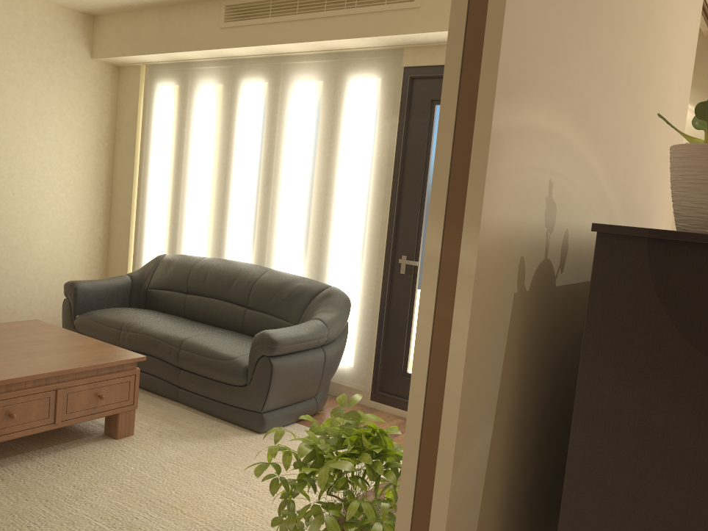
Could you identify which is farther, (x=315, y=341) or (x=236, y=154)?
(x=236, y=154)

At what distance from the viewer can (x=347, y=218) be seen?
16.0 ft

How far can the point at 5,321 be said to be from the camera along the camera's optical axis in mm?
5863

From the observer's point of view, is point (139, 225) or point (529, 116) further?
point (139, 225)

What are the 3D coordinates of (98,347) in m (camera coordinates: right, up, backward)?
(-1.52, -0.49, -3.88)

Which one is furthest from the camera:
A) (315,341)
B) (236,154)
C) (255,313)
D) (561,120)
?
(236,154)

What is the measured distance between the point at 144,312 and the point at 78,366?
1669 millimetres

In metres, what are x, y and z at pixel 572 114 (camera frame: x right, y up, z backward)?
(0.52, 0.36, -1.54)

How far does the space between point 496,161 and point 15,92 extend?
222 inches

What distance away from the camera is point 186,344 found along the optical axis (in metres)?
4.41

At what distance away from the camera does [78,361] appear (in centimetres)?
355

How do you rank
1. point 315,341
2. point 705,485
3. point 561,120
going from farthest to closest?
1. point 315,341
2. point 561,120
3. point 705,485

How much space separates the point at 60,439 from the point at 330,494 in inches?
98.3

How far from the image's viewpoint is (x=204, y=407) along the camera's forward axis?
4309 mm

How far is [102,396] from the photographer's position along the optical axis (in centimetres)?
357

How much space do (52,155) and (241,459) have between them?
151 inches

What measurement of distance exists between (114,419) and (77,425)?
0.32 meters

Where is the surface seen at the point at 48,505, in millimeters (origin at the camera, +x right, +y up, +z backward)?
(-1379, -1083, -2934)

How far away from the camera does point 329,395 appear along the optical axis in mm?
5000

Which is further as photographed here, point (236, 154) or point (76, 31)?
point (76, 31)

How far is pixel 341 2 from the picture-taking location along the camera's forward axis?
4.77 meters

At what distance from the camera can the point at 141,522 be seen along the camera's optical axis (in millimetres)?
2865

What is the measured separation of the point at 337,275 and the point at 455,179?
3730mm
